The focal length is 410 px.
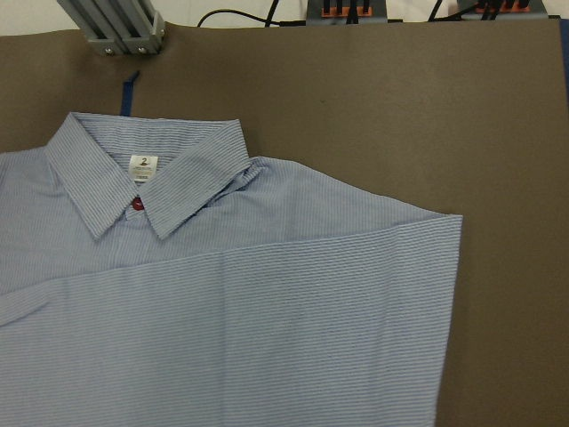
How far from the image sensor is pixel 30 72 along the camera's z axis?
40.5 cm

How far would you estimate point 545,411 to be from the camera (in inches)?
11.66

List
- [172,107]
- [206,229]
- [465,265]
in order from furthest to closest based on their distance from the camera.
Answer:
1. [172,107]
2. [206,229]
3. [465,265]

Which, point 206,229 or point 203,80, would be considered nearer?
point 206,229

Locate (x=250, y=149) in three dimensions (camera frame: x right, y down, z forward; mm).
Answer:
(-32, -56, 367)

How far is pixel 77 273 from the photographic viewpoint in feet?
1.153

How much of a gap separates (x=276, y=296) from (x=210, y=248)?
6.9 cm

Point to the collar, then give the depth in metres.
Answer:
[147,178], 0.369 metres

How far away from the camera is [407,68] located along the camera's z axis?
0.372 meters

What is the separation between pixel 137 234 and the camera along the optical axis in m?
0.356

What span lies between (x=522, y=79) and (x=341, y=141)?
16.7 centimetres

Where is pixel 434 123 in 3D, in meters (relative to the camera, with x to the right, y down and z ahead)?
(0.129, -0.077, 0.357)

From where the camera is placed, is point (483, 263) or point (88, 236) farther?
point (88, 236)

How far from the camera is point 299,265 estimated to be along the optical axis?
33.8 centimetres

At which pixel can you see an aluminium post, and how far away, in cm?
[111, 27], 36.2 cm

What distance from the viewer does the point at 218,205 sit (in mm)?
357

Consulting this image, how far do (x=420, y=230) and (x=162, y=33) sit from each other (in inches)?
11.63

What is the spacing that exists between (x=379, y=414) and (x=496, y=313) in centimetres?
11.8

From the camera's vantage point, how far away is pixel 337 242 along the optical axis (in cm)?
33.9
